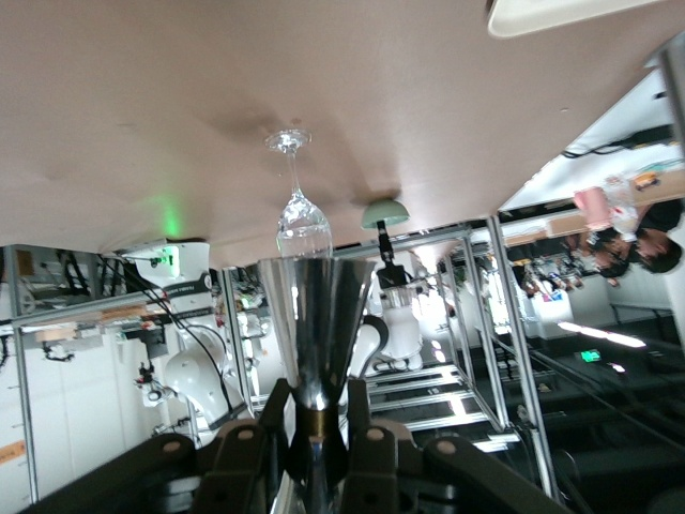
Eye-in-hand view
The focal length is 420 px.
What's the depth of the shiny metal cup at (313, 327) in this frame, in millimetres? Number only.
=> 127
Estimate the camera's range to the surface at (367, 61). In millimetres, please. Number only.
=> 434
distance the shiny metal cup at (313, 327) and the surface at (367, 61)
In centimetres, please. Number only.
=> 38.4
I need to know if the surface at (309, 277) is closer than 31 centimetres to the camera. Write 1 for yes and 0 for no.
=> 1
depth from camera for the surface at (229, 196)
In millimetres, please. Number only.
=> 808
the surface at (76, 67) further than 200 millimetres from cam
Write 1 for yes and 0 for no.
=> 1
